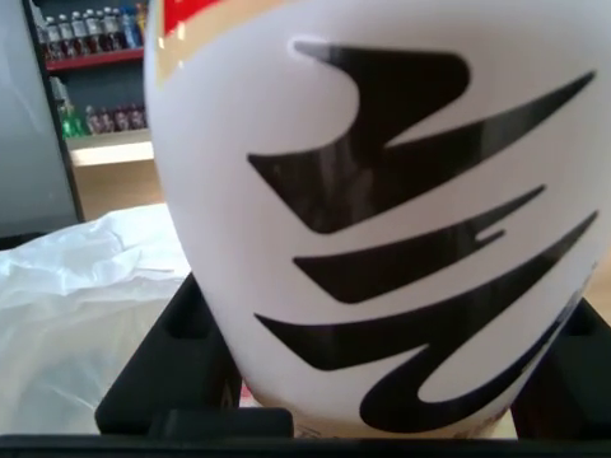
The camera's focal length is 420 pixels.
- camera depth of the spot at pixel (537, 234): 5.2 centimetres.
- the bottle @ (407, 218) range from camera: 5.0 centimetres.
- the spot at pixel (368, 121) depth (from camera): 4.6 centimetres.
